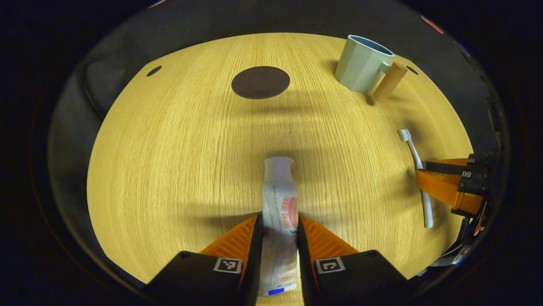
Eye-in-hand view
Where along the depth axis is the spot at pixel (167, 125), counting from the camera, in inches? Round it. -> about 8 in
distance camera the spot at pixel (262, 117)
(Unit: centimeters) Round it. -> about 20 cm
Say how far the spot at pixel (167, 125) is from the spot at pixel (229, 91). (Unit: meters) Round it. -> about 0.12 m
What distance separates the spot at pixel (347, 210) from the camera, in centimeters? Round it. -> about 15 cm
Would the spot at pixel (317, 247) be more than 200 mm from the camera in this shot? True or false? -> false
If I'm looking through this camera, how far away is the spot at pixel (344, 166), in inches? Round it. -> about 7 in
